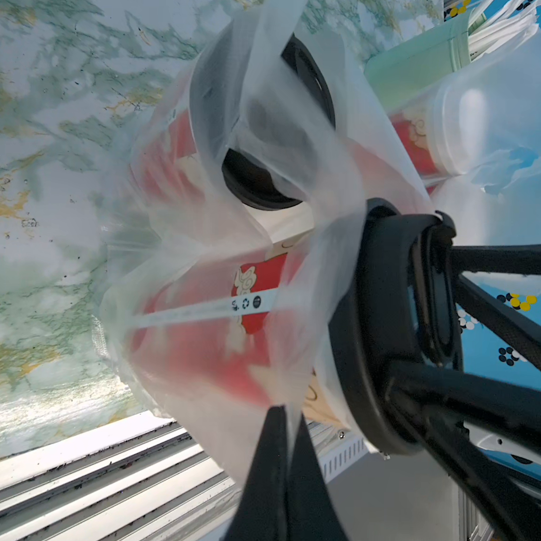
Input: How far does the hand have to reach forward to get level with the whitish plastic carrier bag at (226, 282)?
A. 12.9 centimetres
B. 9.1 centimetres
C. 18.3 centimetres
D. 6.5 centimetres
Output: D
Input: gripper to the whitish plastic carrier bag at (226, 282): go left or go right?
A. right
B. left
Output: B
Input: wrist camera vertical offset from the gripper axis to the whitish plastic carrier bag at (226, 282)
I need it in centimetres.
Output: 0.6 centimetres up.
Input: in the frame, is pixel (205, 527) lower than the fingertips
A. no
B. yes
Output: B
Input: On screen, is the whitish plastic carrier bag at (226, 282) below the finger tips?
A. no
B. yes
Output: A
